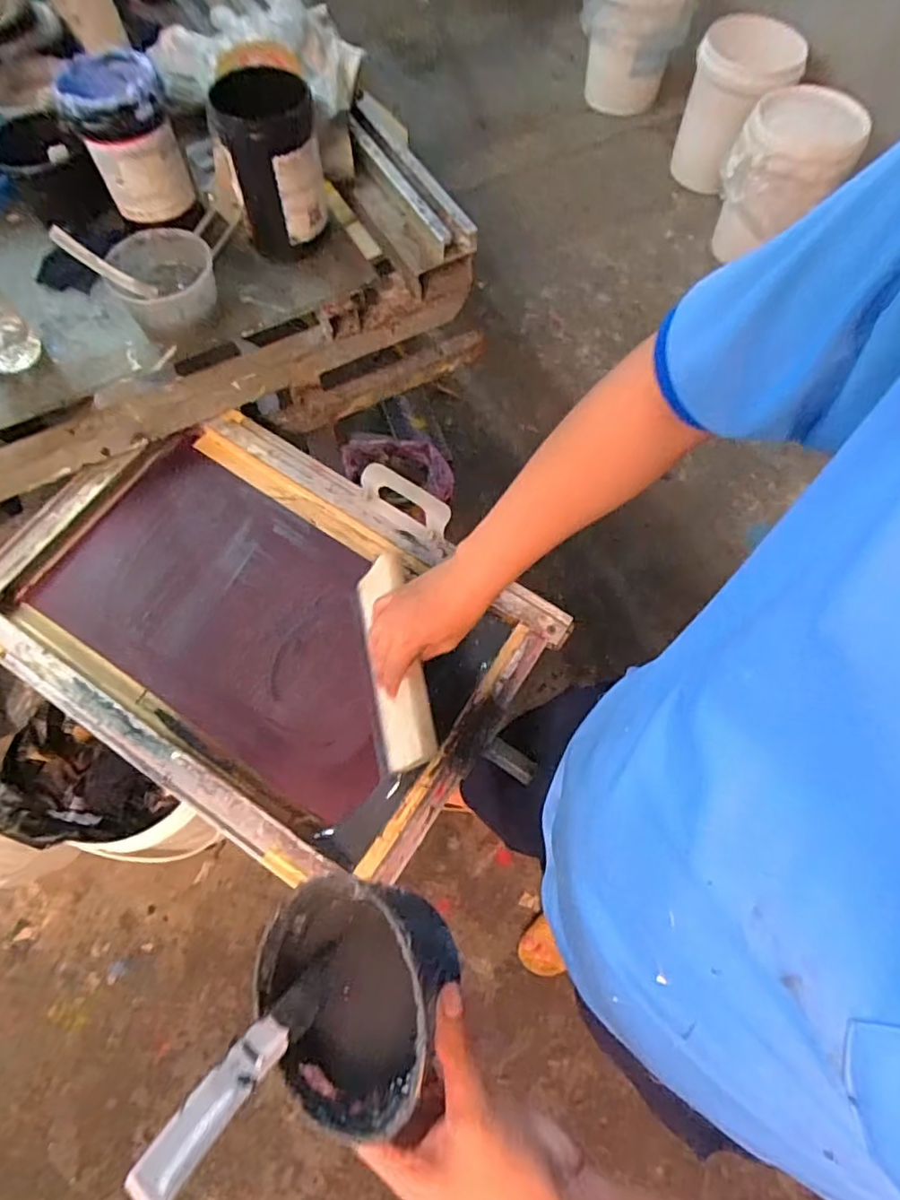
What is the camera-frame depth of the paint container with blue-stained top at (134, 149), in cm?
72.3
